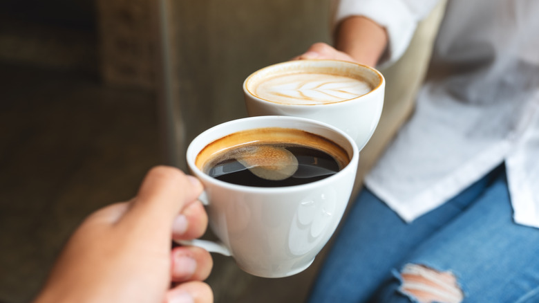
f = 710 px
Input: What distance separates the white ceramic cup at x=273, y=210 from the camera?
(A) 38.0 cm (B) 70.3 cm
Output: A
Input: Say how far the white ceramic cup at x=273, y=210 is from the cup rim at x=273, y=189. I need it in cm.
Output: 1.3 cm
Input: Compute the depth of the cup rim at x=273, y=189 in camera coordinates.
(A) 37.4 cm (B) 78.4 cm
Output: A
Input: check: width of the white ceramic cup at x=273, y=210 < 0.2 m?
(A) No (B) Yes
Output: B
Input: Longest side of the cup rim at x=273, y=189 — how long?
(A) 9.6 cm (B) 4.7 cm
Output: A
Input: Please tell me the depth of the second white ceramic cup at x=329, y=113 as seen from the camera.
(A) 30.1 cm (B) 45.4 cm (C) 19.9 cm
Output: B
